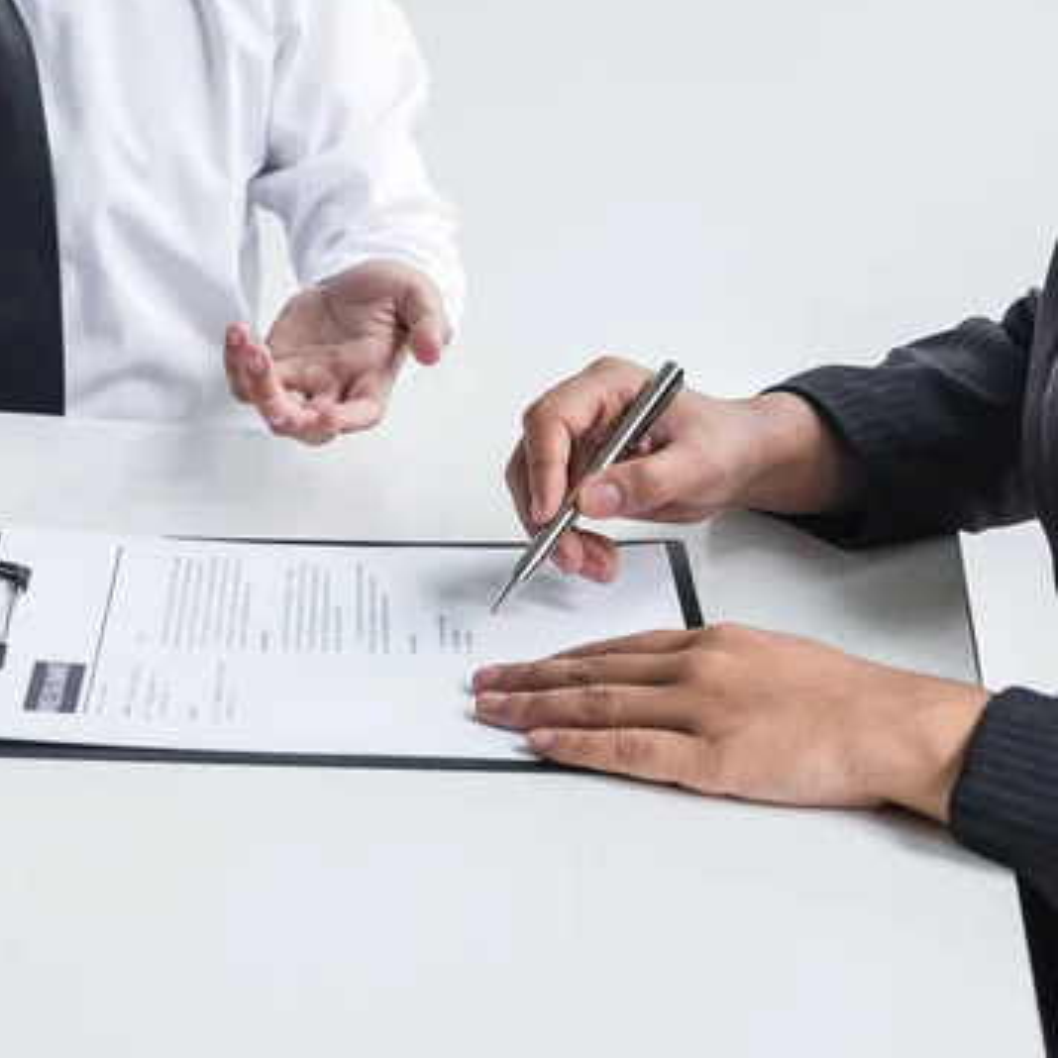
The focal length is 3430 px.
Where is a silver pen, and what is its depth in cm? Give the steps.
Pixel: (601, 462)
Edge pixels: (488, 613), (679, 367)
Size in pixels = sqrt((679 - 488)^2 + (613 - 367)^2) = 311 px
True size: about 13.1 cm
Distance from the camera = focal length * true size / size in pixels = 3430 * 13.1 / 311 = 144.5 cm
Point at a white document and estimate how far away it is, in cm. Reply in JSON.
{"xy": [277, 643], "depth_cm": 136.4}
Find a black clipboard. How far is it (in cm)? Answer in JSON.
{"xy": [209, 756], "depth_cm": 129.2}
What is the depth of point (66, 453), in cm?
156.9
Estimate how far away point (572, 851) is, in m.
1.236
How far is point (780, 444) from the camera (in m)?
1.465
